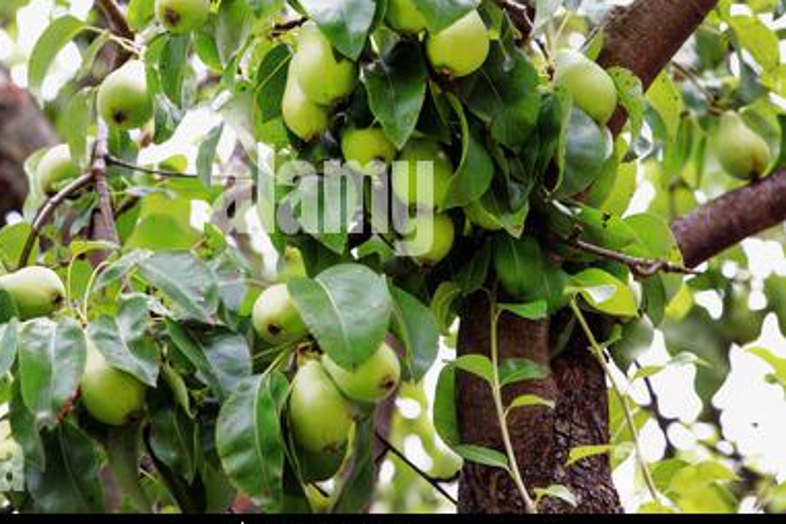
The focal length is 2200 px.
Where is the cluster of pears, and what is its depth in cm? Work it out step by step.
Location: (322, 386)
Edges: (281, 283), (343, 461)
Size in pixels = √((343 - 281)² + (461 - 283)²) = 188 px
Real size ≈ 14.2 cm
Depth = focal length × real size / size in pixels = 2200 × 14.2 / 188 = 166.2 cm
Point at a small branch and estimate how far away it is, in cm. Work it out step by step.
Location: (630, 260)
Edges: (564, 240), (698, 273)
Size in pixels = √((698 - 564)² + (273 - 240)²) = 138 px
Real size ≈ 11.4 cm
Depth = focal length × real size / size in pixels = 2200 × 11.4 / 138 = 181.7 cm
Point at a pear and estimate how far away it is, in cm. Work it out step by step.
Location: (318, 411)
Edges: (306, 362), (329, 452)
Size in pixels = √((329 - 306)² + (452 - 362)²) = 93 px
Real size ≈ 7.1 cm
Depth = focal length × real size / size in pixels = 2200 × 7.1 / 93 = 168.0 cm
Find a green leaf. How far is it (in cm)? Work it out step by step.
Location: (254, 438)
Edges: (252, 376), (260, 506)
Size in pixels = √((260 - 252)² + (506 - 376)²) = 130 px
Real size ≈ 9.8 cm
Depth = focal length × real size / size in pixels = 2200 × 9.8 / 130 = 165.8 cm
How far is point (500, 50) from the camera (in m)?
1.771
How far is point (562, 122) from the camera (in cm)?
175.3
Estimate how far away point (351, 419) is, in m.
1.675
